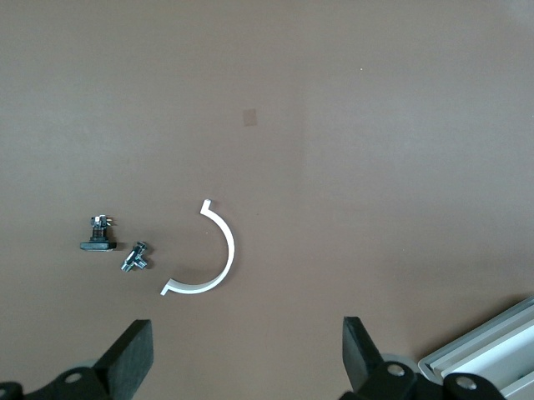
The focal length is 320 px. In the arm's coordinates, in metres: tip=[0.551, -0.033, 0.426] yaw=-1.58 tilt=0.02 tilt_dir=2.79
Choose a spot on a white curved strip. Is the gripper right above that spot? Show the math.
White curved strip: pixel (231, 247)
Spot straight below the gripper: (265, 212)
Error right in the image ~ -0.063 m
Error up in the image ~ -0.062 m
Image right, in the arm's axes = (cos(yaw), sin(yaw)) = (cos(-1.58), sin(-1.58)) = (-0.009, -1.000)
Image up, in the arm's axes = (-sin(yaw), cos(yaw)) = (1.000, -0.009)
Move = error right * image right + error up * image up = -0.063 * (-0.009, -1.000) + (-0.062) * (1.000, -0.009) = (-0.061, 0.064) m
Target = tip + move = (0.551, -0.033) + (-0.061, 0.064) = (0.490, 0.031) m
Distance to move = sqrt((-0.061)**2 + 0.064**2) = 0.088 m
Lined up (within 0.02 m)? 0.088 >= 0.02, so no
